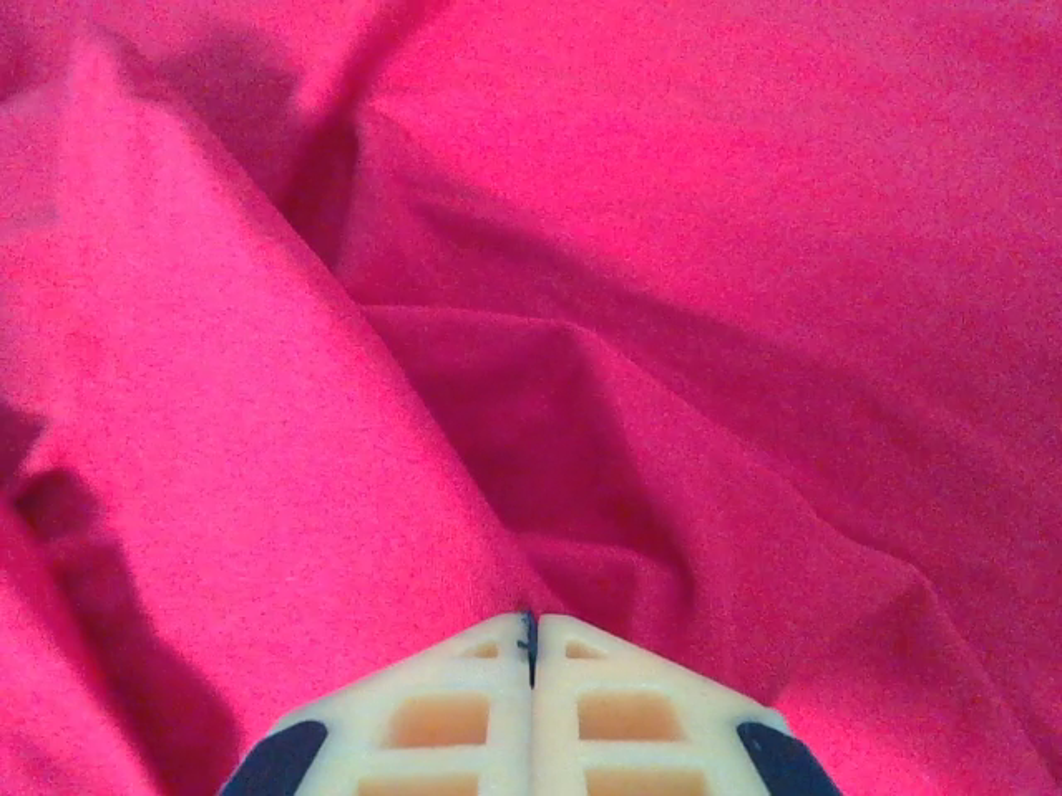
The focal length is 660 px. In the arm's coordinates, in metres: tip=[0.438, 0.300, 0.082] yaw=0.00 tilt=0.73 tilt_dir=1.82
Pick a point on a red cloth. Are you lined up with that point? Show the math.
Red cloth: at (636, 315)
Where the gripper would land if lowered vertically: (581, 625)
Error right in the picture ~ 0.014 m
Error up in the picture ~ 0.075 m
Picture right, in the arm's axes = (cos(yaw), sin(yaw)) = (cos(0.00), sin(0.00)) = (1.000, 0.000)
Picture up, in the arm's axes = (-sin(yaw), cos(yaw)) = (0.000, 1.000)
Move = error right * picture right + error up * picture up = 0.014 * (1.000, 0.000) + 0.075 * (0.000, 1.000) = (0.014, 0.075) m
Target = tip + move = (0.438, 0.300) + (0.014, 0.075) = (0.452, 0.375) m
Distance to move = sqrt(0.014**2 + 0.075**2) = 0.076 m
Lined up (within 0.02 m)? 0.076 >= 0.02, so no
